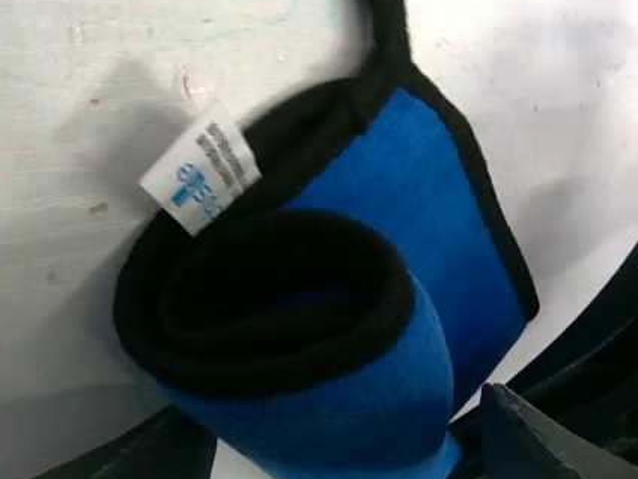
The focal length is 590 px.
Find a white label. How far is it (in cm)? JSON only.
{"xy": [200, 175], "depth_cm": 12.4}
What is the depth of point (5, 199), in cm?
10.0
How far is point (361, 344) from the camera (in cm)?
10.8
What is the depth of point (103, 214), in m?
0.114
